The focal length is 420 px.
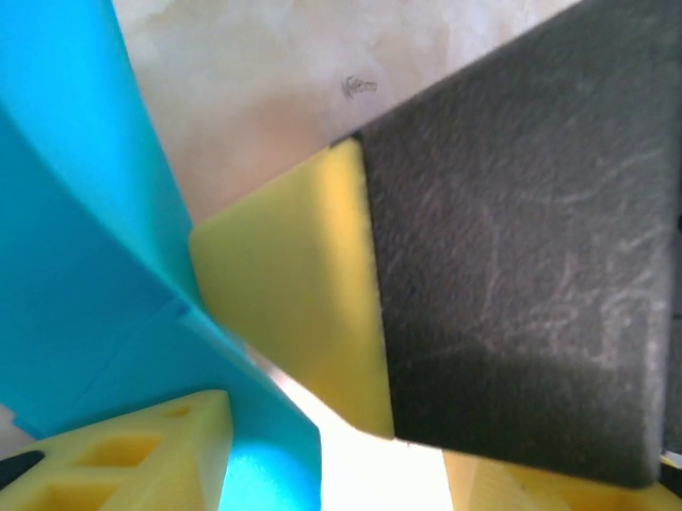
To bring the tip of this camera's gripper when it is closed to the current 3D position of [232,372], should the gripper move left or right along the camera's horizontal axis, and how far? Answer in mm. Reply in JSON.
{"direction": "left", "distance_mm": 21}

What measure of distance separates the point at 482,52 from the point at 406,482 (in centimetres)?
16.8

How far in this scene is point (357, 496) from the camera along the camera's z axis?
0.133 meters

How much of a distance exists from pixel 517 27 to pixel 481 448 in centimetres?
19.5

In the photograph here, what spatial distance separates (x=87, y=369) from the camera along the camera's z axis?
0.243 ft

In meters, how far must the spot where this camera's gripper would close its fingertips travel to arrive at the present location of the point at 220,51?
0.086

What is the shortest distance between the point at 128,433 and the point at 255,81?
0.081 meters

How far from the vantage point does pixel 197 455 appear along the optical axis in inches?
2.81

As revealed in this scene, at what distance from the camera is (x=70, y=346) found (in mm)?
72

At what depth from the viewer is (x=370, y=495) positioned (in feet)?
0.450

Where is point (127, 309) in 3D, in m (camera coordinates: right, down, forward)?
(-0.037, 0.009, 0.074)

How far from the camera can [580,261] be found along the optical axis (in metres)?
0.042

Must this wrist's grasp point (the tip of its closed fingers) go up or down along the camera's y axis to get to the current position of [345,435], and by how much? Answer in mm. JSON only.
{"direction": "down", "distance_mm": 20}

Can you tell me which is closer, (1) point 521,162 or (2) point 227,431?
(1) point 521,162

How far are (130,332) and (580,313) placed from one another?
0.232 ft

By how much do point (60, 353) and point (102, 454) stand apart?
19 mm

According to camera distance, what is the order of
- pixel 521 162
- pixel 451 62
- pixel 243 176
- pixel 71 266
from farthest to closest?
1. pixel 451 62
2. pixel 243 176
3. pixel 71 266
4. pixel 521 162

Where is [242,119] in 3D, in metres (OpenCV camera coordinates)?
(-0.022, -0.033, 0.100)

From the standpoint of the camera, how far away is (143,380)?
0.078m

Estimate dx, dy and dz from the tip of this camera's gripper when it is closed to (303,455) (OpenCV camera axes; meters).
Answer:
(-0.008, 0.009, -0.001)

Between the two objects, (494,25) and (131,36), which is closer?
(131,36)

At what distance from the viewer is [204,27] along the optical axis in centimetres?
9.2

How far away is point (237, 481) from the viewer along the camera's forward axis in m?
0.092

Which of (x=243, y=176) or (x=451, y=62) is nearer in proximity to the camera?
(x=243, y=176)

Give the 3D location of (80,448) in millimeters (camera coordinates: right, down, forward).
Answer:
(-40, 30, 65)

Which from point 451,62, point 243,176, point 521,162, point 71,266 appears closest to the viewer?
point 521,162

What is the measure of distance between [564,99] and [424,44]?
0.120 m
